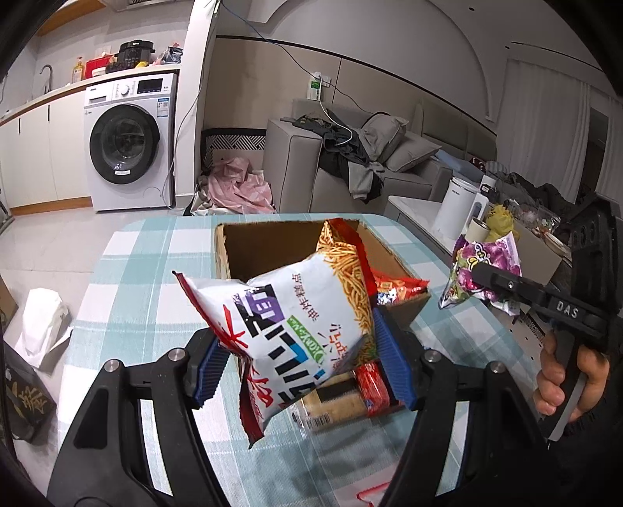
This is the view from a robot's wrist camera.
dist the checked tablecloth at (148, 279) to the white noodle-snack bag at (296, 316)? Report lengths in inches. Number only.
15.1
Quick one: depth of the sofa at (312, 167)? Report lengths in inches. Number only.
58.0
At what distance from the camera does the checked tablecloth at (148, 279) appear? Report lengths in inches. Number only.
14.2
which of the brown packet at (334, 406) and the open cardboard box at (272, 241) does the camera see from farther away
open cardboard box
